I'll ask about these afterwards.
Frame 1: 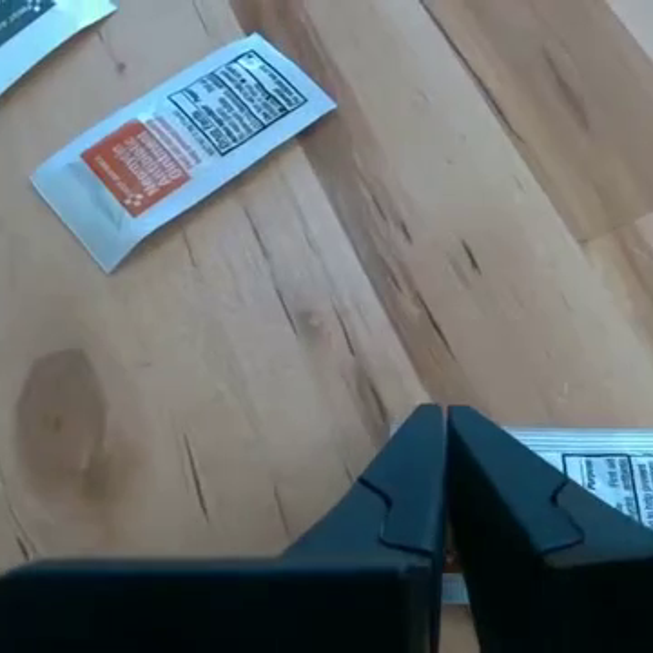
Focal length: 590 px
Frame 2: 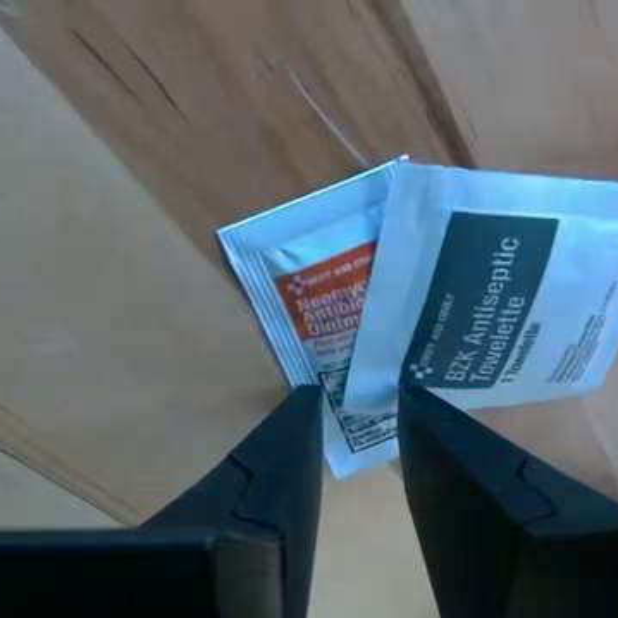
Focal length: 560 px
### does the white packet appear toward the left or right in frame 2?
Right

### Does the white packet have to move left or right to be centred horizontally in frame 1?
Right

